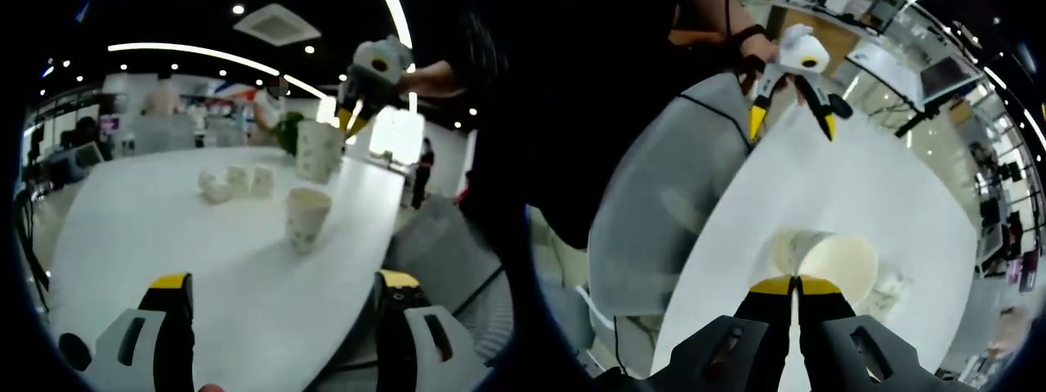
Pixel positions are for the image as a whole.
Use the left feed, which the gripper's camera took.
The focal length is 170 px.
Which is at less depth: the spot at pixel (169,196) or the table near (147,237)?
table near (147,237)
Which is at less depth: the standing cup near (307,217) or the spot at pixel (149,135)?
standing cup near (307,217)
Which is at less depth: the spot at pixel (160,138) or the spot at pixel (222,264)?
spot at pixel (222,264)
